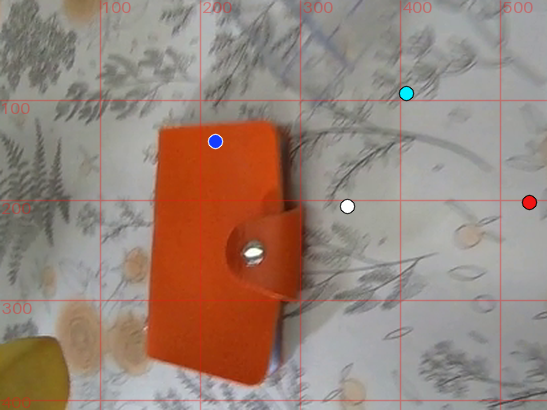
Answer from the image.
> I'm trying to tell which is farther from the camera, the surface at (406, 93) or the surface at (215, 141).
the surface at (215, 141)
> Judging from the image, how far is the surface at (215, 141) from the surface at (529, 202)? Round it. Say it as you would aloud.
five inches
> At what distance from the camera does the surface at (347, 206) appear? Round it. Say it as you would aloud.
eight inches
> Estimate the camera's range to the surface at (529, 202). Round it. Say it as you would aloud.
six inches
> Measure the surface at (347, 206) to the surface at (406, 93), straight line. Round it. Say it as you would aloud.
two inches
